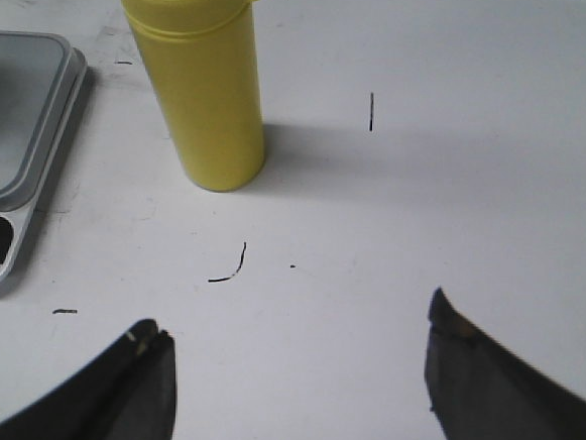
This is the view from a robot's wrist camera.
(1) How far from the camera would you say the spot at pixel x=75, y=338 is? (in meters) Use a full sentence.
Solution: Measured from the camera, the spot at pixel x=75, y=338 is 0.315 m away.
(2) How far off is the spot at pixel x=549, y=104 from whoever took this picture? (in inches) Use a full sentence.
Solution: The distance between the lens and the spot at pixel x=549, y=104 is 15.8 in.
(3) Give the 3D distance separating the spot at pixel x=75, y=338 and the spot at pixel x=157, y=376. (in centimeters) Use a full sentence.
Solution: The Euclidean distance from the spot at pixel x=75, y=338 to the spot at pixel x=157, y=376 measures 24.2 cm.
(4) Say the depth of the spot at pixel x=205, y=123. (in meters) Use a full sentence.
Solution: The z-distance from the camera to the spot at pixel x=205, y=123 is 0.294 m.
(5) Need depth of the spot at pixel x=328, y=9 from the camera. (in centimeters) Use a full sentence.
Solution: The spot at pixel x=328, y=9 has a depth from the camera of 45.1 cm.
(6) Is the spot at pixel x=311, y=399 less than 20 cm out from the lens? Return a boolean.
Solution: false
